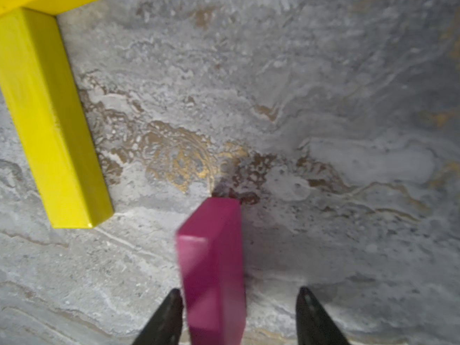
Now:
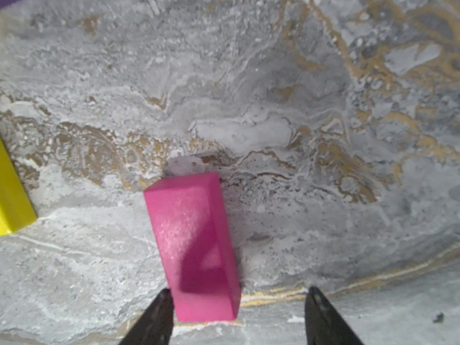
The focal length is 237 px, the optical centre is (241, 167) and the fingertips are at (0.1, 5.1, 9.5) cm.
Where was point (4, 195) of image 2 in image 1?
[89, 190]
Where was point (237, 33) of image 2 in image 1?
[388, 40]
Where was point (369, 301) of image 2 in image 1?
out of view
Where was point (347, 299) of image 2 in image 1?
out of view
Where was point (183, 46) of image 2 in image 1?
[312, 50]
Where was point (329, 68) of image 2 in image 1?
out of view
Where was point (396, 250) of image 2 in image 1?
out of view
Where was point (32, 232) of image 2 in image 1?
[107, 226]
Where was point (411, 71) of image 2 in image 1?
out of view
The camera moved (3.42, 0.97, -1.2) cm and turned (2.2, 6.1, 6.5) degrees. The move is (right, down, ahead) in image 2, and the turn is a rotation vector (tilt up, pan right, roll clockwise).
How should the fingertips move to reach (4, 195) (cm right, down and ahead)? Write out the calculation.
In image 1: (89, 190)
Lens distortion: small
With the camera's turn undone = (89, 190) rotated by (-2.2, -6.1, -6.5) degrees = (54, 221)
Shift in x = 54 - 4 = 50 px
Pixels from centre = 54 - 241 = -187 px
Depth = (focal length × move right - pixels from centre × move ahead) / shift = (237 × 3.42 - (-187) × (-1.2)) / 50 = (810.54 - 224.4) / 50 = 586.14 / 50 = 11.7 cm
Right of the camera = (x - centre x) × depth / focal length = (4 - 241) × 11.7 / 237 = -11.7 cm
Down from the camera = (y - centre y) × depth / focal length = (195 - 167) × 11.7 / 237 = 1.4 cm
Offset = (right, down, depth) - fingertips = (-11.7, 1.4, 11.7) - (0.1, 5.1, 9.5) = (-11.8, -3.7, 2.2) cm
Between the fingers? no
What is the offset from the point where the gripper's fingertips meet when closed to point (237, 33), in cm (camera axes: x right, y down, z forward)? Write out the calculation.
In image 1: (388, 40)
Lens distortion: small
With the camera's turn undone = (388, 40) rotated by (-2.2, -6.1, -6.5) degrees = (339, 45)
Shift in x = 339 - 237 = 102 px
Pixels from centre = 339 - 241 = 98 px
Depth = (focal length × move right - pixels from centre × move ahead) / shift = (237 × 3.42 - 98 × (-1.2)) / 102 = (810.54 - (-117.6)) / 102 = 928.14 / 102 = 9.1 cm
Right of the camera ≈ -0.1 cm
Down from the camera ≈ -4.8 cm
Offset = (right, down, depth) - fingertips = (-0.1, -4.8, 9.1) - (0.1, 5.1, 9.5) = (-0.2, -9.9, -0.4) cm
Between the fingers? no
